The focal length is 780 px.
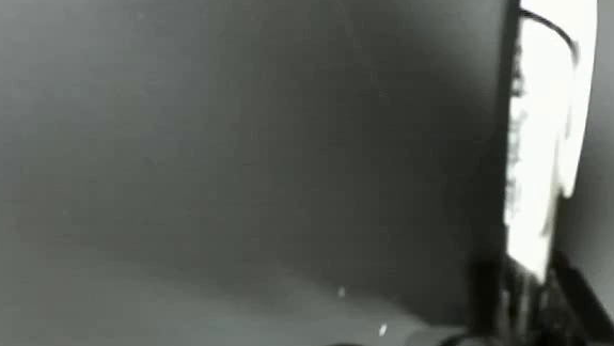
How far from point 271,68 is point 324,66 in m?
0.01

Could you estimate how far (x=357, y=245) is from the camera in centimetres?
16.4

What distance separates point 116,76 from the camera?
0.505 ft

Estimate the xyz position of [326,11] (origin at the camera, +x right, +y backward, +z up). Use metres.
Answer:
(0.004, -0.150, 0.030)

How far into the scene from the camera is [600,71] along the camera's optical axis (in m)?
0.15

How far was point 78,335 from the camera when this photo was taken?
170 mm

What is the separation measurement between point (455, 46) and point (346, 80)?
0.87 inches

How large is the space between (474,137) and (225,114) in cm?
5.0

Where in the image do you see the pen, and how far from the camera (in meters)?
(545,108), 0.150 meters

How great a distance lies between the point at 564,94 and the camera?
0.15 metres

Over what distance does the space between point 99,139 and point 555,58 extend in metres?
0.09

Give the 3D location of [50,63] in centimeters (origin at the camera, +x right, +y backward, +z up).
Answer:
(-4.7, -15.3, 2.0)

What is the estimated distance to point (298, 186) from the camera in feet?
0.53

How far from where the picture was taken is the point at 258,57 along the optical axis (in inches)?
6.01

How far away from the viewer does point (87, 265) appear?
0.17m
